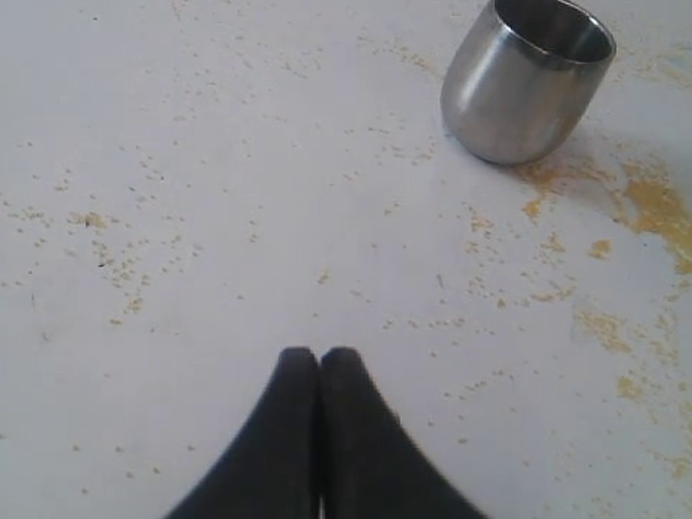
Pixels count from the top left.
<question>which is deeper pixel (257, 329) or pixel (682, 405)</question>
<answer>pixel (682, 405)</answer>
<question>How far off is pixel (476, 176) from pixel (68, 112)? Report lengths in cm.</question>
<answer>~20.3 cm</answer>
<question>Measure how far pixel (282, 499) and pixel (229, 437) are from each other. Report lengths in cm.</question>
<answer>~17.0 cm</answer>
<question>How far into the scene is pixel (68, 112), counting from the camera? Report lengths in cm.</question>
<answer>~31.4 cm</answer>
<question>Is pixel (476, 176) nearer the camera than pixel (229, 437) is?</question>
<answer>nope</answer>
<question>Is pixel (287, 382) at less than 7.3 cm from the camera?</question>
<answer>nope</answer>
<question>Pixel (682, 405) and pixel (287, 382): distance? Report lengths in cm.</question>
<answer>~25.7 cm</answer>
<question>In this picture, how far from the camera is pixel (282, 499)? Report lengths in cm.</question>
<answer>~7.5 cm</answer>
